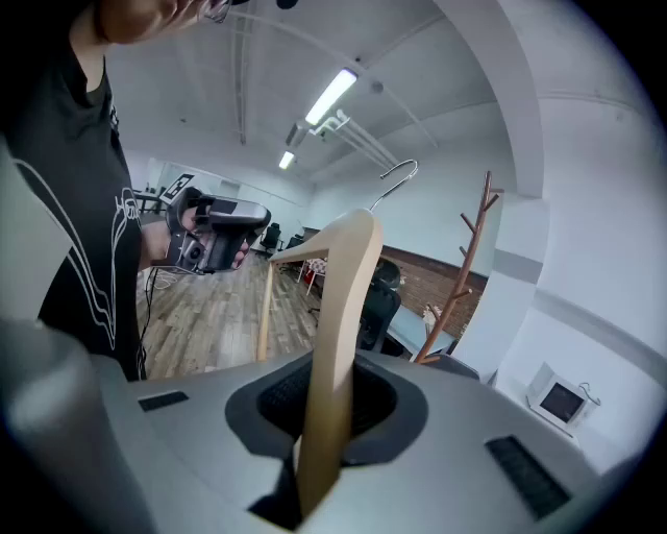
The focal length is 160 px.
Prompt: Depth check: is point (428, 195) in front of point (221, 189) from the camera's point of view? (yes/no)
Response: Yes

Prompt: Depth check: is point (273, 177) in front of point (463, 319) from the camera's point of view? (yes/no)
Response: No

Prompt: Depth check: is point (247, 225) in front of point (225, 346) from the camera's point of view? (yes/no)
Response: Yes

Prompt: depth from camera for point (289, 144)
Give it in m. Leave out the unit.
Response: 2.63

